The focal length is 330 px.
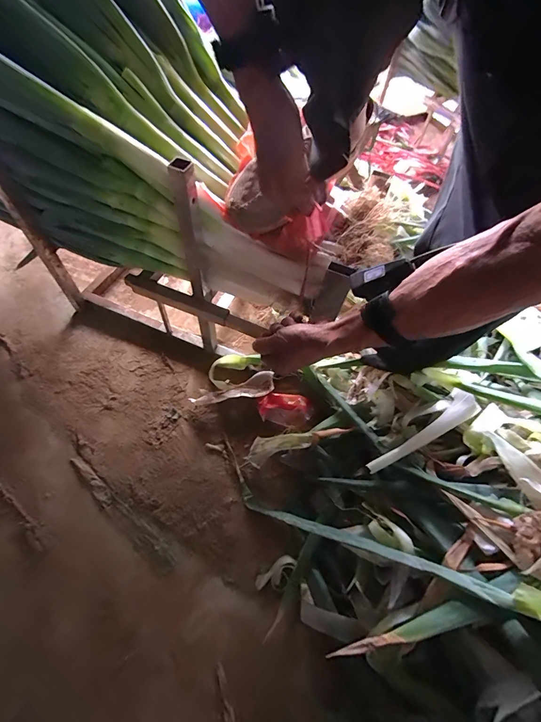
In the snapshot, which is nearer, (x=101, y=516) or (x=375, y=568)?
(x=375, y=568)

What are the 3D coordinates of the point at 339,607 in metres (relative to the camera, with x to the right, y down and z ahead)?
(0.106, 0.379, 0.511)

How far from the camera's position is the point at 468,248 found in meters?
0.30

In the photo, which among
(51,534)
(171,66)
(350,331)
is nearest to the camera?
(350,331)

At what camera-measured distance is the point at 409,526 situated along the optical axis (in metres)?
0.52

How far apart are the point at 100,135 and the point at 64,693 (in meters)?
0.77

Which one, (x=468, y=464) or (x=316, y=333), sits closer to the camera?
(x=316, y=333)

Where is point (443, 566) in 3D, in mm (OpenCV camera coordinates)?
(229, 272, 439)

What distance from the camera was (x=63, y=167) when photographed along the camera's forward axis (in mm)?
496

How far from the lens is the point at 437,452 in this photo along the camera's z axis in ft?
2.02

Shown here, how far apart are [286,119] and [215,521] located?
608mm

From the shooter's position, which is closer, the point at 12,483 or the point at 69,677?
the point at 69,677

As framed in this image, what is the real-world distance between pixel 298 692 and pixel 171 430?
462 mm

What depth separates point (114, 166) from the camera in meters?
0.48

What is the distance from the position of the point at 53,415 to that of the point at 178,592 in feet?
1.39

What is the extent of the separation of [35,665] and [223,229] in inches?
26.99

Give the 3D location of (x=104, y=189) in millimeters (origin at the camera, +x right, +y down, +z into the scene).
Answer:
(-255, -263, 510)

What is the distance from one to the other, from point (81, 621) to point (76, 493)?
0.20 metres

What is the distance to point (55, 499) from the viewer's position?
24.02 inches

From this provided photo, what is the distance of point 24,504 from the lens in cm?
60.4

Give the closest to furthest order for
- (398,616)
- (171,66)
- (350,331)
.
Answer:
(350,331)
(398,616)
(171,66)

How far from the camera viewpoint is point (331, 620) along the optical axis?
50.2cm

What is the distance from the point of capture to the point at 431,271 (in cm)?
32.0
